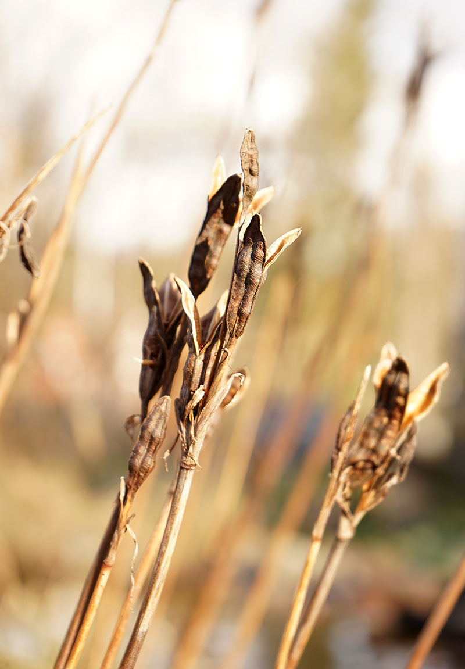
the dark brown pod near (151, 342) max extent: 53 millimetres
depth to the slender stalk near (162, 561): 240 millimetres
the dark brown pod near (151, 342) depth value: 268 millimetres
